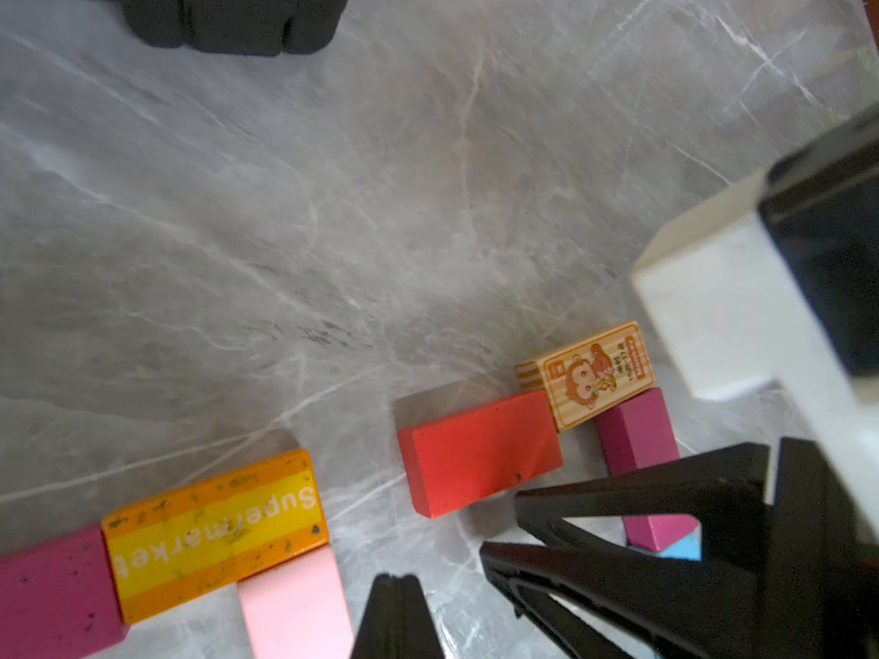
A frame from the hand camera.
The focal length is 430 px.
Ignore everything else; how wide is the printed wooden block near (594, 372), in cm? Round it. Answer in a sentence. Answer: For the printed wooden block near (594, 372), the width is 3cm.
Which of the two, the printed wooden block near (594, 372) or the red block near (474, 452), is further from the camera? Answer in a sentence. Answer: Between the red block near (474, 452) and the printed wooden block near (594, 372), the one that lies farther from the camera is the printed wooden block.
